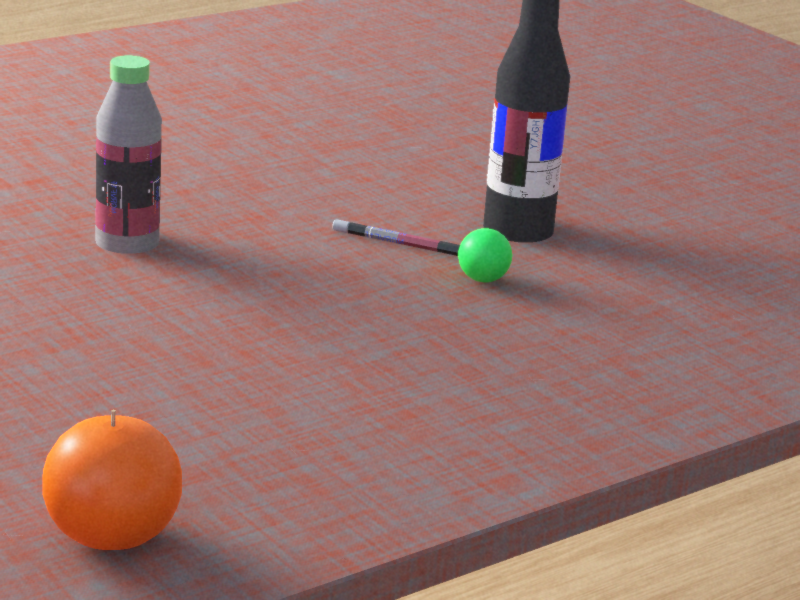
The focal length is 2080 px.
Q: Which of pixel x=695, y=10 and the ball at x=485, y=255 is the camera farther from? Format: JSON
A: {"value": "pixel x=695, y=10"}
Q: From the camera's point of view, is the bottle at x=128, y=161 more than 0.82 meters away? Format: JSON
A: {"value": true}
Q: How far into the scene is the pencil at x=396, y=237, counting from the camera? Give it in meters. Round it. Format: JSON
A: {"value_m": 1.7}
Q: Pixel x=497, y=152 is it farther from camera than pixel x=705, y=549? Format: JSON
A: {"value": false}
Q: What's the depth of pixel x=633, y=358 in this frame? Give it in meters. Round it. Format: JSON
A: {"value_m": 1.6}
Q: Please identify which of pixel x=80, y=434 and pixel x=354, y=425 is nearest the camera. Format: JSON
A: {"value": "pixel x=80, y=434"}
